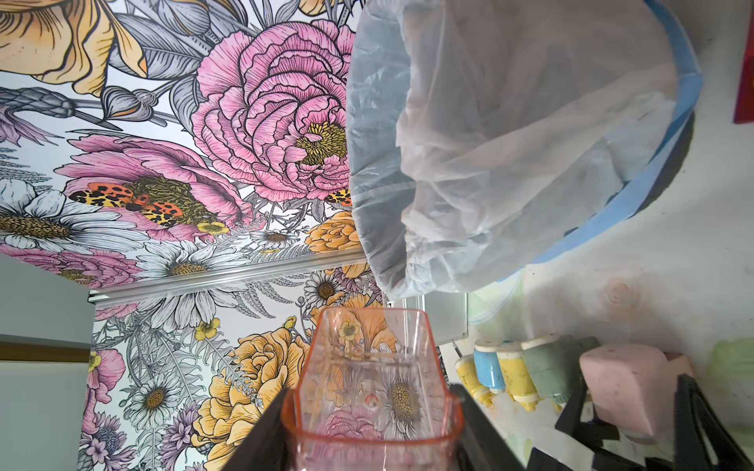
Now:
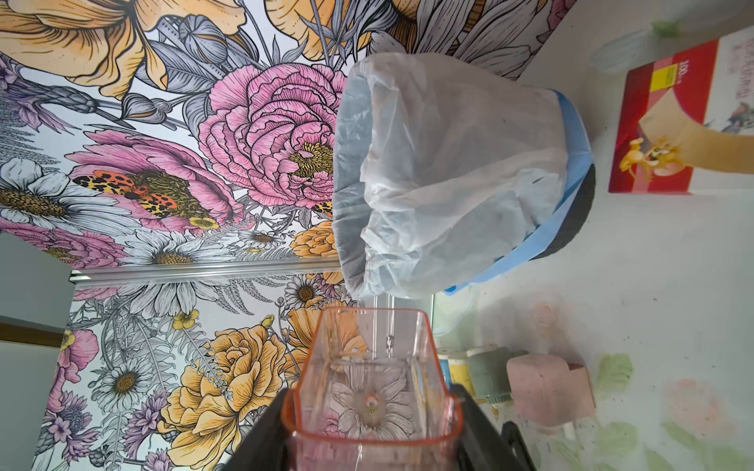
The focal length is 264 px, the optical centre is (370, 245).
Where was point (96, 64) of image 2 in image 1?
[62, 54]
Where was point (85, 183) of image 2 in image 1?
[82, 198]
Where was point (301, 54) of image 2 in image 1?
[297, 9]
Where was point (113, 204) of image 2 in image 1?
[116, 218]
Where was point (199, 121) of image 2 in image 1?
[190, 112]
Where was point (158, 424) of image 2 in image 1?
[192, 438]
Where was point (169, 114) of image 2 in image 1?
[155, 108]
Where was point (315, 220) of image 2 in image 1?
[329, 212]
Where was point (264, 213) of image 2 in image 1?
[274, 210]
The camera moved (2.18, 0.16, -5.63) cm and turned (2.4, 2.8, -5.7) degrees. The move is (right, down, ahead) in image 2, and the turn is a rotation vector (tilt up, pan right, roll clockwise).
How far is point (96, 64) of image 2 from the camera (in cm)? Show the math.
In image 1: (62, 54)
Lens distortion: small, but non-square pixels can throw off triangulation
Depth: about 32.3 cm
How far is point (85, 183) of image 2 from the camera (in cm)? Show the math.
In image 1: (82, 198)
Lens distortion: small
With the camera's turn undone = (82, 198) rotated by (-2.4, -2.8, 5.7) degrees = (61, 177)
Parallax in x = 61 - 85 = -24 px
Pixels from centre = 61 - 370 = -309 px
Depth = (focal length * move right - pixels from centre * move ahead) / parallax = (264 * 2.18 - (-309) * (-5.63)) / (-24) = (575.52 - 1739.67) / (-24) = -1164.15 / (-24) = 48.5 cm
